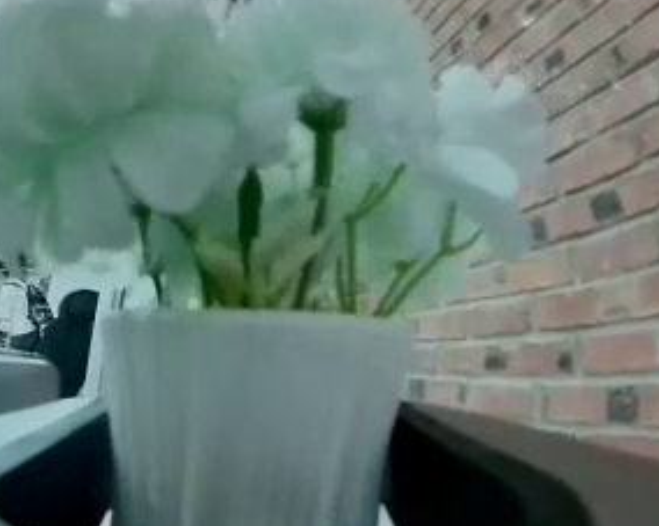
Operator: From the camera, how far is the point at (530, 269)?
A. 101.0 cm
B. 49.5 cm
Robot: B. 49.5 cm
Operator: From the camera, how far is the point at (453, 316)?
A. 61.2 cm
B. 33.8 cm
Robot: A. 61.2 cm
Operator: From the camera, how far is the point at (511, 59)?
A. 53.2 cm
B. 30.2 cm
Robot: A. 53.2 cm
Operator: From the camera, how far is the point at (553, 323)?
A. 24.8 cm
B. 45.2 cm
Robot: B. 45.2 cm
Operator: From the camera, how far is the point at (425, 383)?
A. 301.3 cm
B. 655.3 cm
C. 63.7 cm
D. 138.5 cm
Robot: C. 63.7 cm
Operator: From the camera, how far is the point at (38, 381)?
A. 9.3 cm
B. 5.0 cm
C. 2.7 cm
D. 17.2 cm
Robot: A. 9.3 cm
